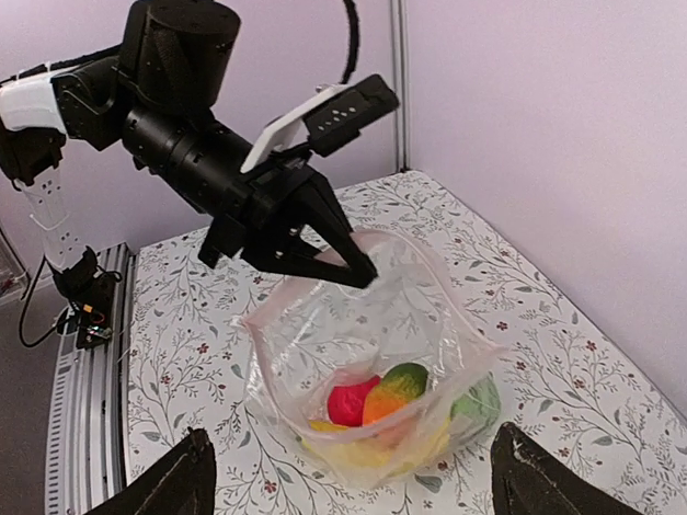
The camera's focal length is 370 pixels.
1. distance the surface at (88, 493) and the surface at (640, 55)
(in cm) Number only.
88.4
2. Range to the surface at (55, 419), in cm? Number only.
42.8
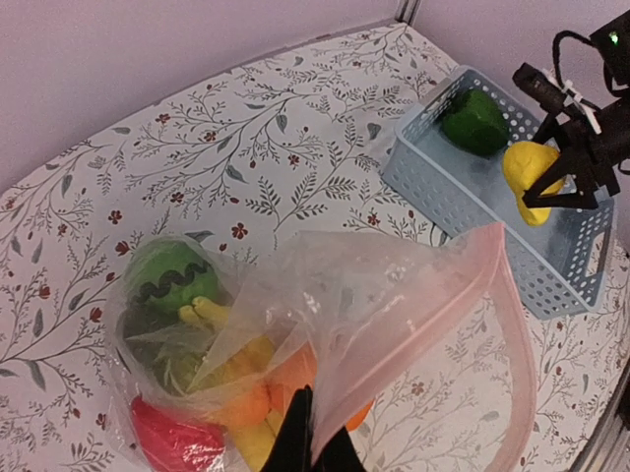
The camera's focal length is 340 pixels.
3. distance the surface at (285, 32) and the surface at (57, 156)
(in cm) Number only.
38.5
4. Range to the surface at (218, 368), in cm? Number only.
21.8
